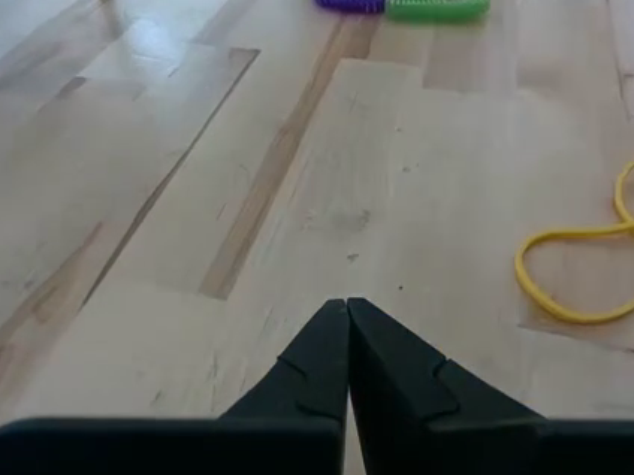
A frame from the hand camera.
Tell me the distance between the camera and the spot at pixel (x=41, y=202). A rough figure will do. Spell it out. Eighteen centimetres.
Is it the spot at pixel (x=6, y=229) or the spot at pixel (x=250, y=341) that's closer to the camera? The spot at pixel (x=250, y=341).
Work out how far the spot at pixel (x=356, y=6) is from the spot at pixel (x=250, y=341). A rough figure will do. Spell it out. Twenty-two centimetres.
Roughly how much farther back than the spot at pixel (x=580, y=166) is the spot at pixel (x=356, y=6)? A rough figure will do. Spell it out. Ten centimetres.
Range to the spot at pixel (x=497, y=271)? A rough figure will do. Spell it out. Sixteen centimetres.
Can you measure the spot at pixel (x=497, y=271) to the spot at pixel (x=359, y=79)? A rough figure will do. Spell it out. Twelve centimetres.
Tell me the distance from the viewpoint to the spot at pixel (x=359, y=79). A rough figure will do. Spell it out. Twenty-four centimetres.
